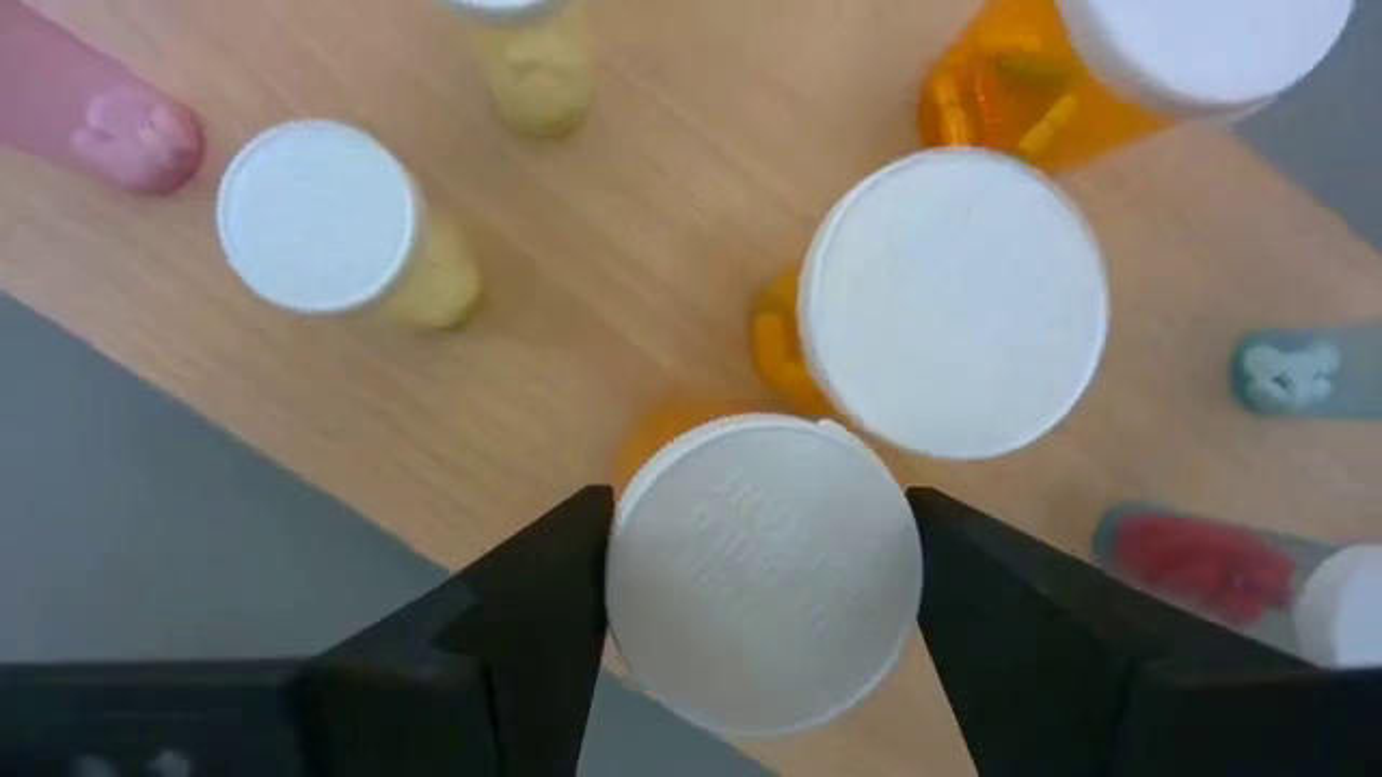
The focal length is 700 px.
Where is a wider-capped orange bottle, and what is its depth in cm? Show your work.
Location: (949, 303)
Edge pixels: (853, 423), (1057, 186)
Apparent span = √((1057 − 853)² + (423 − 186)²) = 313 px
True span ≈ 3.7 cm
Distance from the camera = focal length × true span / apparent span = 700 × 3.7 / 313 = 8.3 cm
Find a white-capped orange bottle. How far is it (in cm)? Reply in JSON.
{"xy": [761, 573], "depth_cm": 9.0}
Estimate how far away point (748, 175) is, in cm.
13.0
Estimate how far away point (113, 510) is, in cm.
15.8
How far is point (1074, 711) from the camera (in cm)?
6.5
